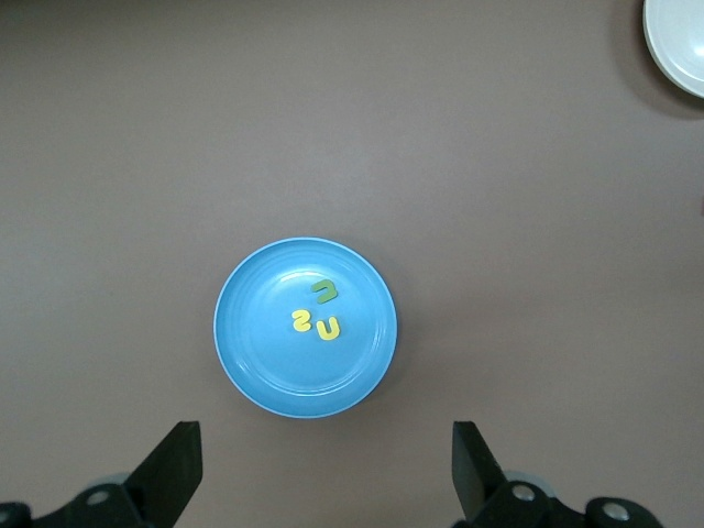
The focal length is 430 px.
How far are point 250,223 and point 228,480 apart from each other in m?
0.297

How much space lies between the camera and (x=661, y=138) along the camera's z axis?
474mm

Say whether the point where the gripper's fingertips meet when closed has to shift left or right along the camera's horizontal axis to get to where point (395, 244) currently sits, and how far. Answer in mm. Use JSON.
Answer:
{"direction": "right", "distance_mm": 55}

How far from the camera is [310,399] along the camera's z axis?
47.3 centimetres

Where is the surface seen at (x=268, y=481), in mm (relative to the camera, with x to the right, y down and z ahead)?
(-100, 247, 492)

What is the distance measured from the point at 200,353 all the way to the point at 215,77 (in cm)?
30.8

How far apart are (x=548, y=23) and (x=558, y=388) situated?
410 millimetres

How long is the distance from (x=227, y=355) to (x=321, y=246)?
158 mm

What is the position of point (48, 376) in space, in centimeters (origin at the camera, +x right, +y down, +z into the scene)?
(-35.0, 12.3, 48.2)

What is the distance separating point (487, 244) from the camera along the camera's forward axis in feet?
1.571

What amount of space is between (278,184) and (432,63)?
21.6 centimetres

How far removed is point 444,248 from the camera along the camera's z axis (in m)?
0.479

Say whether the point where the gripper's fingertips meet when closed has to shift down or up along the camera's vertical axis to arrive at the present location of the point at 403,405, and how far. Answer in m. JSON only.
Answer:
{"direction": "down", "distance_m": 0.094}

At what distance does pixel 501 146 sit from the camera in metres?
0.473

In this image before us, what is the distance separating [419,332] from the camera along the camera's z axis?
19.05 inches

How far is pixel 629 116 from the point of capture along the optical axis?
18.60 inches

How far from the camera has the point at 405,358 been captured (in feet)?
1.592

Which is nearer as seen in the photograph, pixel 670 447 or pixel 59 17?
pixel 59 17

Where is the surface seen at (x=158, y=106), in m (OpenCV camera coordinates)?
(-0.216, -0.179, 0.466)

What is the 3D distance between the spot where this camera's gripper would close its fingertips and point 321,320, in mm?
312

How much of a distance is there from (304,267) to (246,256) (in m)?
0.066

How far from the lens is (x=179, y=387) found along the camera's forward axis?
48.5 cm

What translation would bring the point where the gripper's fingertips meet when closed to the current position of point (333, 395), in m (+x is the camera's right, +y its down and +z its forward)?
(-0.014, 0.078, 0.308)
